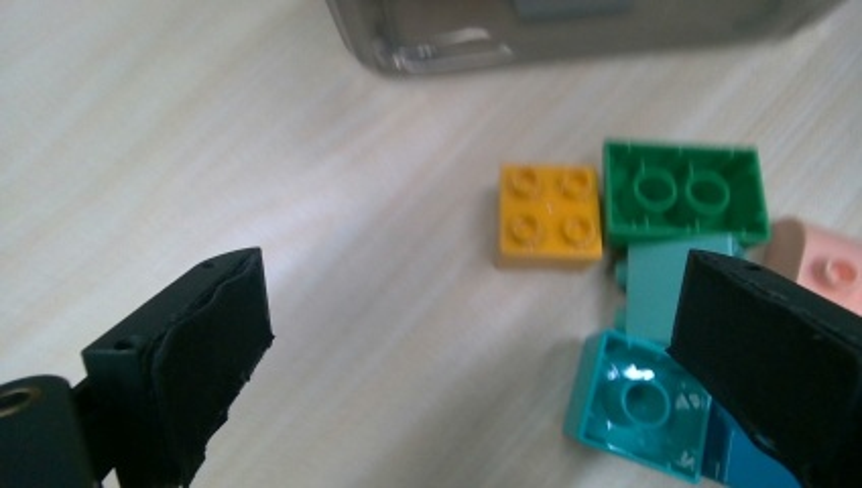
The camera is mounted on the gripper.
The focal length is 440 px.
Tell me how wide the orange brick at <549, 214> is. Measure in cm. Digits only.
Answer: 3.1
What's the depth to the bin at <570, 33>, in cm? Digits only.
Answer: 18.4
